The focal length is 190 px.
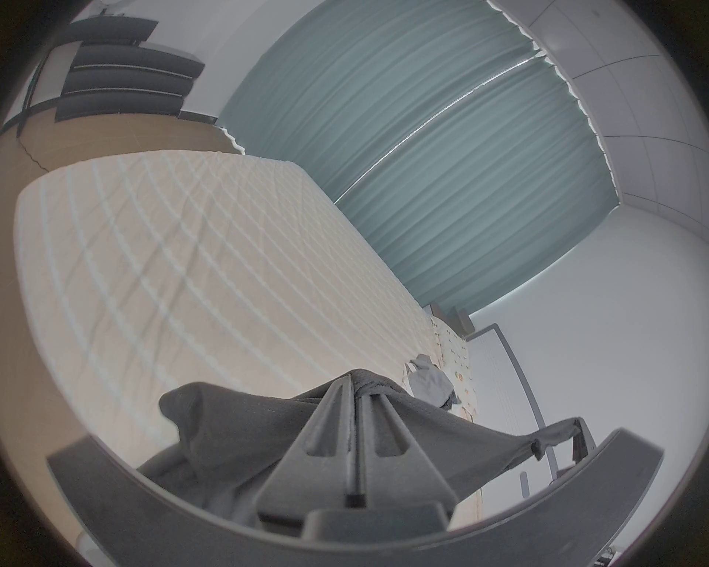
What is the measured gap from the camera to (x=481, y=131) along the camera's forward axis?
3.529ft

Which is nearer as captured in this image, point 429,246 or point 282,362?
point 282,362

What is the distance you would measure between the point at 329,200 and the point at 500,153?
1419 mm

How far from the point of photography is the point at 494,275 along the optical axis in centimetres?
158.6

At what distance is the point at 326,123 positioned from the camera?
51.42 inches

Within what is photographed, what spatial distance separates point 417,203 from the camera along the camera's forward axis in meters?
1.466

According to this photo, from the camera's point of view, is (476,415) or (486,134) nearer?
(476,415)

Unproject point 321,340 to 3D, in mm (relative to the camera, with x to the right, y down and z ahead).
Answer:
(-90, 158, 514)

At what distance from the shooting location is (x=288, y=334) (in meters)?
0.445

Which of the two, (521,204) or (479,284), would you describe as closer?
(521,204)

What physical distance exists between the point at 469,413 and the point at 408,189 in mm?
1720

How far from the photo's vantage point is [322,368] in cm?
46.1

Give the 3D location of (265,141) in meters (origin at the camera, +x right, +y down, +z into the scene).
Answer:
(-0.834, -1.337, 1.453)

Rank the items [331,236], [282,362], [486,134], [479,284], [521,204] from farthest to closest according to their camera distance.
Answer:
[479,284] > [521,204] > [486,134] > [331,236] > [282,362]

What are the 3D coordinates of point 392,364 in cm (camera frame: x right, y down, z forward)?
(15.4, 32.0, 71.9)

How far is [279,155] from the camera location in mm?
1499

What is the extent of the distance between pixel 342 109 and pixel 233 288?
166.6cm

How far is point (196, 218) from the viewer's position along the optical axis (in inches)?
15.26

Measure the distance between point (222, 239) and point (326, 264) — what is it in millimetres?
400

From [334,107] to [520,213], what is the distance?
180.5 cm

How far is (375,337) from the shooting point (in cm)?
73.4

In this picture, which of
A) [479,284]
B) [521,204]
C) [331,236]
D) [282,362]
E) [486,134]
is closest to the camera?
[282,362]

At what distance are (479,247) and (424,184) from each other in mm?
733
